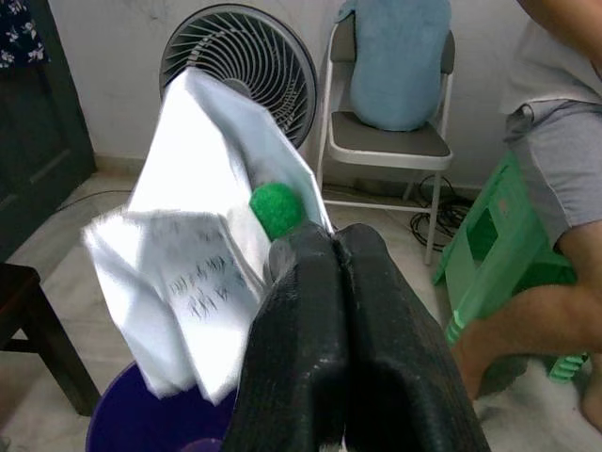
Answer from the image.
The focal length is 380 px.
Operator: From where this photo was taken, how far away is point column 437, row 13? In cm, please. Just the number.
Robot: 111.6
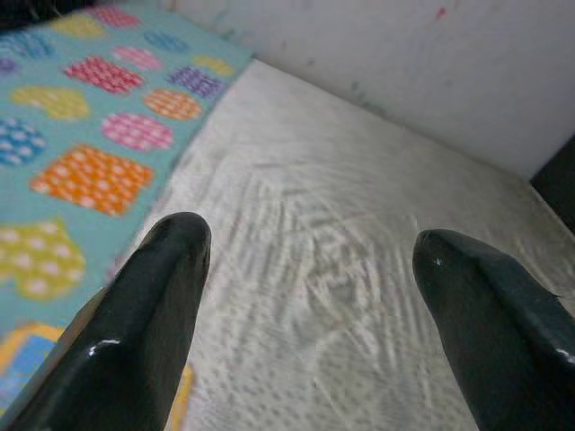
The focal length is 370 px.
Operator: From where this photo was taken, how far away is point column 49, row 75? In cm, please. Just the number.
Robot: 70.4
